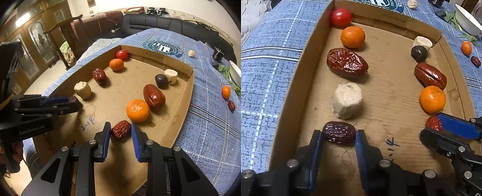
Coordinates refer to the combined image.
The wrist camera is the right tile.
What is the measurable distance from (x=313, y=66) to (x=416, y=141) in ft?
0.435

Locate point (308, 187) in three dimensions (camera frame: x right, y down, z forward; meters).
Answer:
(-0.024, 0.044, 0.061)

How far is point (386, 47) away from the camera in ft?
0.689

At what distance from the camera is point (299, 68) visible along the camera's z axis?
0.383 ft

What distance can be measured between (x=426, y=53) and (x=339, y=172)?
0.641ft

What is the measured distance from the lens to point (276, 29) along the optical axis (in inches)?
6.58

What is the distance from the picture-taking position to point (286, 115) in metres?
0.098

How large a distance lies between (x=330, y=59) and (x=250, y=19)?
52.6 cm

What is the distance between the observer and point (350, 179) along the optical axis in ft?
0.372

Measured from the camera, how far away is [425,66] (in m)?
0.179

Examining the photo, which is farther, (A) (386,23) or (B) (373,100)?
(A) (386,23)

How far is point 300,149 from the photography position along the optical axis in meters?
0.090

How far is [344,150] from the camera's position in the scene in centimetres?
12.4

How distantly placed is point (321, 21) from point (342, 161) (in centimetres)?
15.2

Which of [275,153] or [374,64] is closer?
[275,153]

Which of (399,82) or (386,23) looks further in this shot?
(386,23)

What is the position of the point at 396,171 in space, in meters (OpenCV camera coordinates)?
(0.020, 0.038, 0.072)
